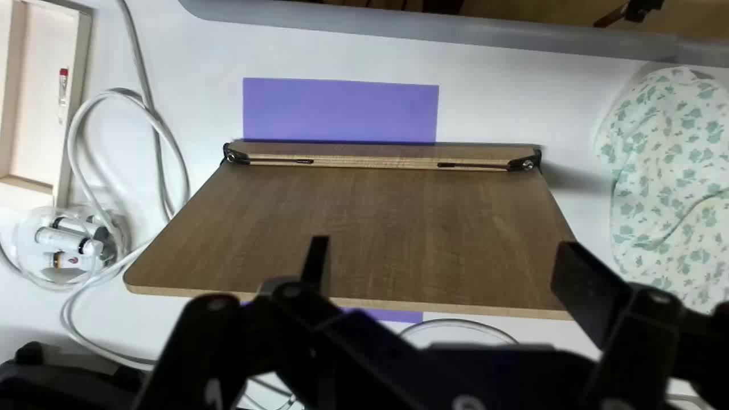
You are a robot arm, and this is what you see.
the spot at pixel (x=231, y=19) depth (from camera) (millimetres):
536
true distance the wooden tray at (x=42, y=97) to the purple sheet at (x=342, y=111) (millimetres):
411
the purple sheet at (x=342, y=111) camera depth (millimetres):
550
distance camera to the spot at pixel (x=202, y=68) (millimetres):
554
Euclidean the spot at pixel (x=632, y=281)–the spot at pixel (x=101, y=86) (millimetres):
740
